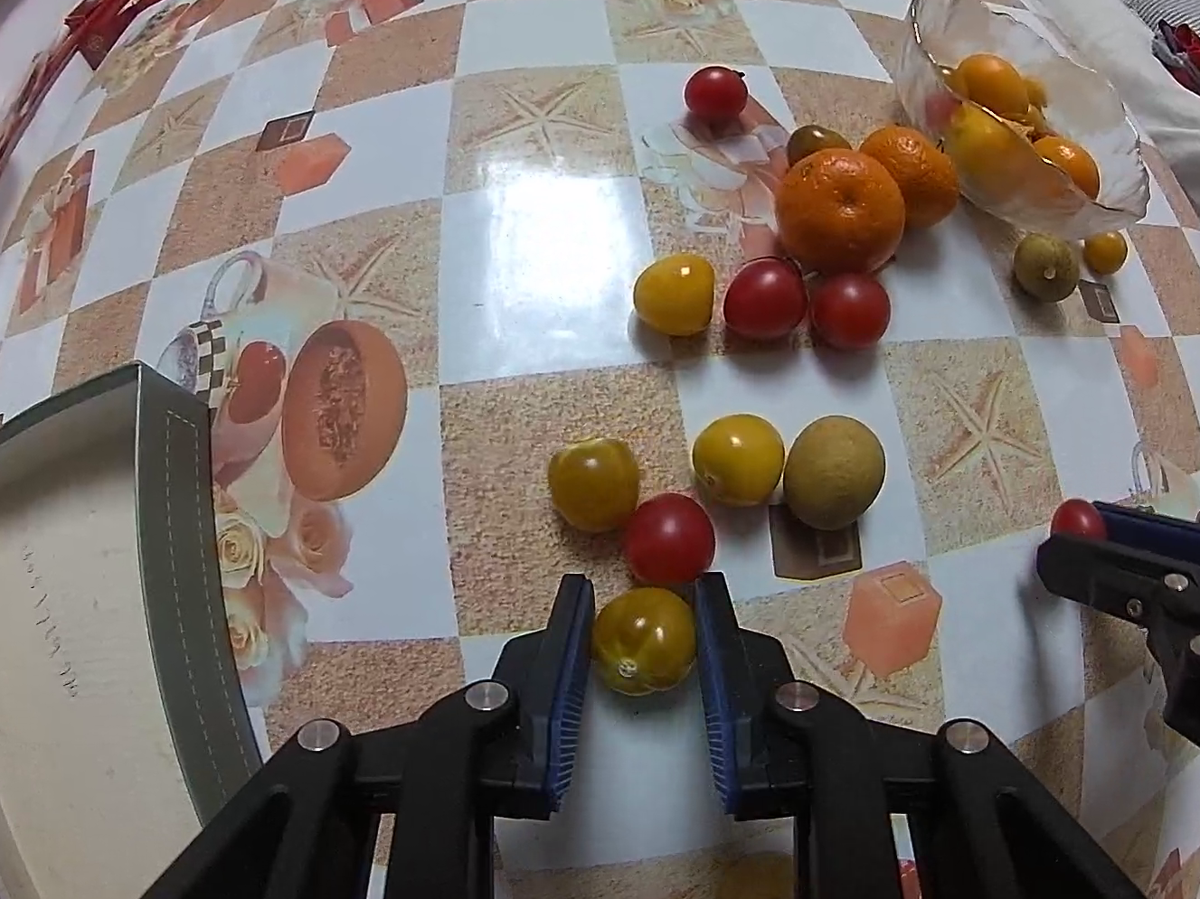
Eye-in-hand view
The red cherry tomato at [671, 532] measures 2.0 cm across.
